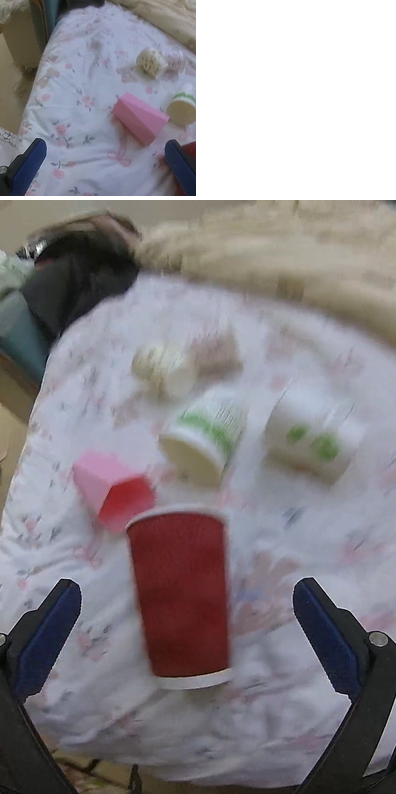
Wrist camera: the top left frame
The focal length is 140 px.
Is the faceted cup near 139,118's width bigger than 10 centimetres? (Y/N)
N
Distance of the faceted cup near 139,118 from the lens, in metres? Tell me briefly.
The estimated depth of the faceted cup near 139,118 from the camera is 0.227 metres.
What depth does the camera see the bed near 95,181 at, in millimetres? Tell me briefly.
Along the camera's viewing axis, the bed near 95,181 is 198 millimetres out.
